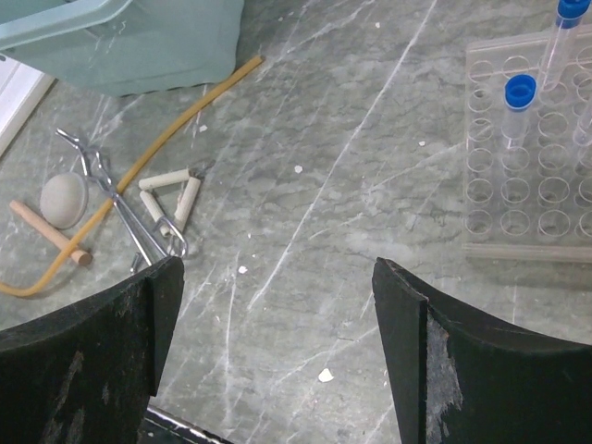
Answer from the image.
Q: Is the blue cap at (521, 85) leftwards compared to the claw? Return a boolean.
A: false
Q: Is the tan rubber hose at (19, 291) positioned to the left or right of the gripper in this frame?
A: left
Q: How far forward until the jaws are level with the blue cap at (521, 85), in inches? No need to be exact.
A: 4
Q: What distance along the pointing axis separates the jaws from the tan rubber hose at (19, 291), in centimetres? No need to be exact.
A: 14
